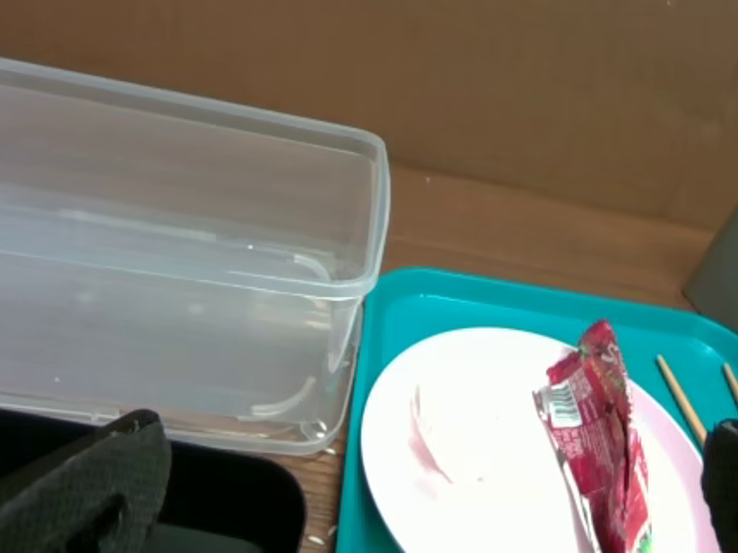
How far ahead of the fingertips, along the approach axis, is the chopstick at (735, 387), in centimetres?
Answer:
24.2 cm
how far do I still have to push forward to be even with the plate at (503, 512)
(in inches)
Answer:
4.5 in
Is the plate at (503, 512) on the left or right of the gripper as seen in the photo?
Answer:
right
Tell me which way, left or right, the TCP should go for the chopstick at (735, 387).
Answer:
right
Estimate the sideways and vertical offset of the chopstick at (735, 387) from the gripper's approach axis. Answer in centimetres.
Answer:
right by 21.1 cm, down by 19.6 cm
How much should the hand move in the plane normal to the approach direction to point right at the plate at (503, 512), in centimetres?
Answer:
right by 3.1 cm, down by 16.4 cm
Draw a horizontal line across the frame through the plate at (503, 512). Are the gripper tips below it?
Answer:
no
